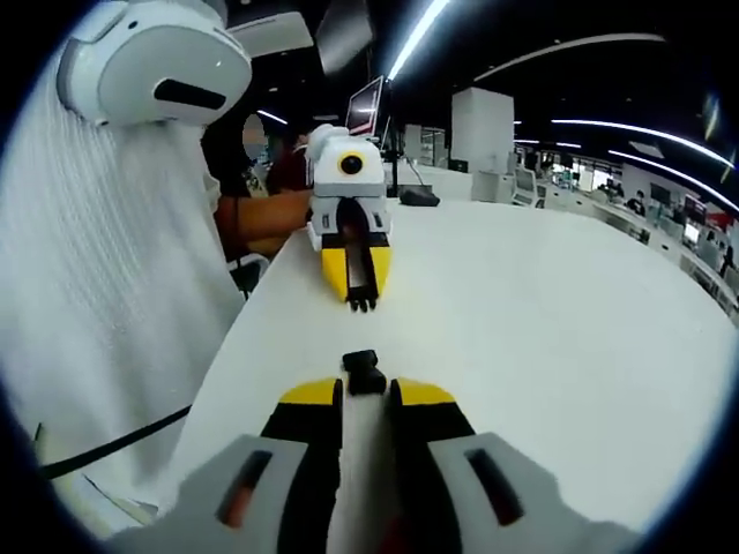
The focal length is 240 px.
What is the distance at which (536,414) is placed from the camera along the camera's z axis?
0.335 ft

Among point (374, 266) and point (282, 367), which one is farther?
point (374, 266)

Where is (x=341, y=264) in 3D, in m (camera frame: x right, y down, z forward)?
(-0.025, -0.010, 0.211)

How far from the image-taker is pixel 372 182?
0.241 meters

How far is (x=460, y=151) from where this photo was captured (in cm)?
436.1

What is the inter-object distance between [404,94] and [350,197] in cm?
603.4

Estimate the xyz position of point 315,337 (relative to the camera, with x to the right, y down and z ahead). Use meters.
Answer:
(-0.039, 0.045, 0.168)

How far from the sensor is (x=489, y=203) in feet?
2.186

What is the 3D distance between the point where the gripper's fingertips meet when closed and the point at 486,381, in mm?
65

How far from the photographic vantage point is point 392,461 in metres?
0.088

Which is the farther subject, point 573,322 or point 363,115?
point 363,115

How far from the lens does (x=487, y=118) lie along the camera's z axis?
11.664 feet

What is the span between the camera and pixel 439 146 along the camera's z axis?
5215 mm

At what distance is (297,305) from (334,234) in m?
0.076

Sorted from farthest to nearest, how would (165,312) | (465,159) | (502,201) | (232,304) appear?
(465,159), (502,201), (232,304), (165,312)

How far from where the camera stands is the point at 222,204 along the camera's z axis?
12.54 inches

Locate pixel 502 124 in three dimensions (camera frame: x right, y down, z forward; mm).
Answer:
(2650, -3023, 3557)

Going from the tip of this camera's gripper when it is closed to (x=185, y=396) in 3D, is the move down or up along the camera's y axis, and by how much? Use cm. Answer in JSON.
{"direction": "down", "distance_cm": 4.1}

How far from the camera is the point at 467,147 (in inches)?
159.82

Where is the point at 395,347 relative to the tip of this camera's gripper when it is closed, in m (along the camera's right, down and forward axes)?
(0.007, -0.006, 0.034)

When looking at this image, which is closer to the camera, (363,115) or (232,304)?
(232,304)

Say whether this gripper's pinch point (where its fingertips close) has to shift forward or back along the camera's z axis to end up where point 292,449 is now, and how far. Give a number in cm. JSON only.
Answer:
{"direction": "back", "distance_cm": 7.3}

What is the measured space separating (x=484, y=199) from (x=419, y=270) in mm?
4565

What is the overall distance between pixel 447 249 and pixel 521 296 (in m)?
0.130

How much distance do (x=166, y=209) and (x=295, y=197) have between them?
0.235 m

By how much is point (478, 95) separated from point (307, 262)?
5.172m

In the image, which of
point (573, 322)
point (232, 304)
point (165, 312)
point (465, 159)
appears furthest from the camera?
point (465, 159)
